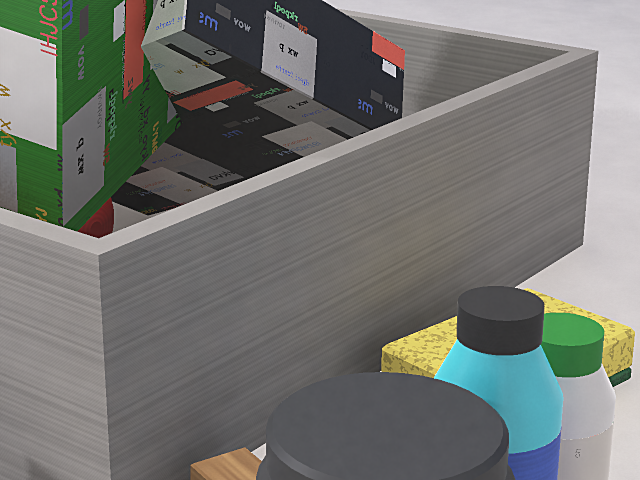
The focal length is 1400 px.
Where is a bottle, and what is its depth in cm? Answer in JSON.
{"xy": [510, 373], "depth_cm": 47.7}
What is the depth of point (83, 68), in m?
0.609
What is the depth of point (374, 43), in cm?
75.0
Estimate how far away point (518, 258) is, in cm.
78.2
